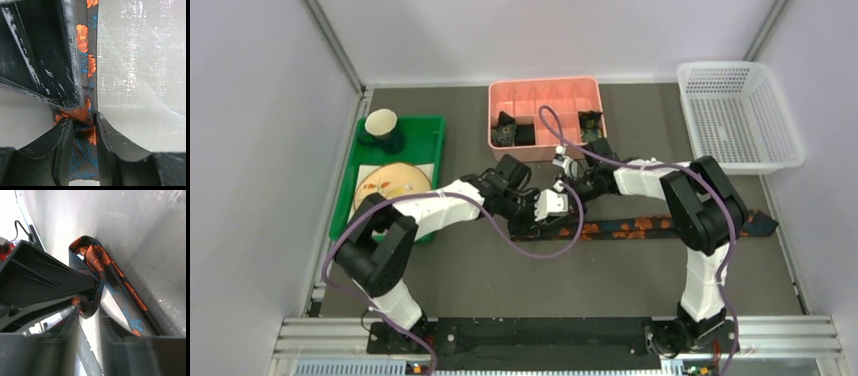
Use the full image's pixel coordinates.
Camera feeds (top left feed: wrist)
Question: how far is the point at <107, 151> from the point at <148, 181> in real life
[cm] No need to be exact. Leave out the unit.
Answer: 4

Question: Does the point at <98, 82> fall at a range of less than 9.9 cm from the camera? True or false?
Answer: false

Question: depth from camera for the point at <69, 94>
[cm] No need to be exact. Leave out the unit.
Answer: 11

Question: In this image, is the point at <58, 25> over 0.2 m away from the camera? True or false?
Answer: false

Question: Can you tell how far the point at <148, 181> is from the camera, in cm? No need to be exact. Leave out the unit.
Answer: 4

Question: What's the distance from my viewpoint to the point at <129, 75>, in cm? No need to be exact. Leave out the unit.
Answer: 18

